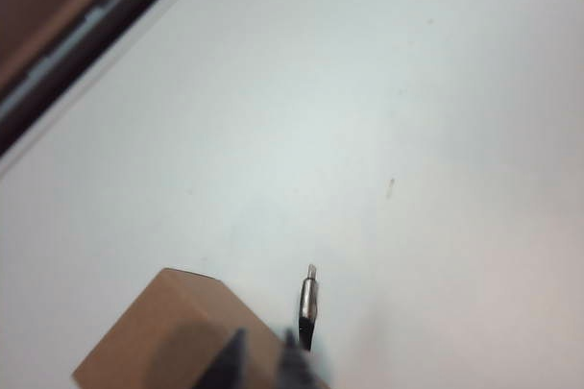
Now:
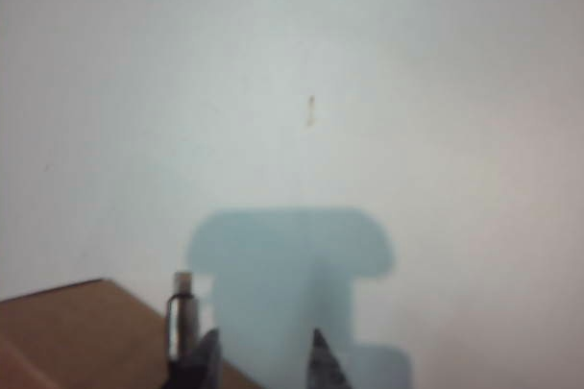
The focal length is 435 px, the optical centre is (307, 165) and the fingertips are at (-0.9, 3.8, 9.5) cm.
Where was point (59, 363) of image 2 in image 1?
[212, 311]
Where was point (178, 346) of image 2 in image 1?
[308, 308]
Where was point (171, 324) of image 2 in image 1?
[305, 293]
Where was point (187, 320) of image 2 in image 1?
[313, 294]
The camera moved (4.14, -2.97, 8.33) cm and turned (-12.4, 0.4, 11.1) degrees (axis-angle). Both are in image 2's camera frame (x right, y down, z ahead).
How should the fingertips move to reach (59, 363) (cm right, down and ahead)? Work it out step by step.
Match in image 1: (212, 311)
Lens distortion: small
With the camera's turn undone = (212, 311) rotated by (12.4, -0.4, -11.1) degrees = (233, 227)
Shift in x = 233 - 59 = 174 px
Pixels from centre = 233 - 307 = -74 px
Depth = (focal length × move right - pixels from centre × move ahead) / shift = (435 × 4.14 - (-74) × 8.33) / 174 = (1800.9 - (-616.42)) / 174 = 2417.32 / 174 = 13.9 cm
Right of the camera = (x - centre x) × depth / focal length = (59 - 307) × 13.9 / 435 = -7.9 cm
Down from the camera = (y - centre y) × depth / focal length = (363 - 165) × 13.9 / 435 = 6.3 cm
From the fingertips = (right, down, depth) - fingertips = (-7.9, 6.3, 13.9) - (-0.9, 3.8, 9.5) = (-7.0, 2.5, 4.4) cm
Would closing now pinch that exact spot? no
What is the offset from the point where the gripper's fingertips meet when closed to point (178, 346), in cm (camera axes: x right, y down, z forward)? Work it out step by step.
Match in image 1: (308, 308)
Lens distortion: small
With the camera's turn undone = (308, 308) rotated by (12.4, -0.4, -11.1) degrees = (322, 207)
Shift in x = 322 - 178 = 144 px
Pixels from centre = 322 - 307 = 15 px
Depth = (focal length × move right - pixels from centre × move ahead) / shift = (435 × 4.14 - 15 × 8.33) / 144 = (1800.9 - 124.95) / 144 = 1675.95 / 144 = 11.6 cm
Right of the camera = (x - centre x) × depth / focal length = (178 - 307) × 11.6 / 435 = -3.4 cm
Down from the camera = (y - centre y) × depth / focal length = (346 - 165) × 11.6 / 435 = 4.8 cm
From the fingertips = (right, down, depth) - fingertips = (-3.4, 4.8, 11.6) - (-0.9, 3.8, 9.5) = (-2.5, 1.0, 2.1) cm
Would closing now pinch that exact spot? no
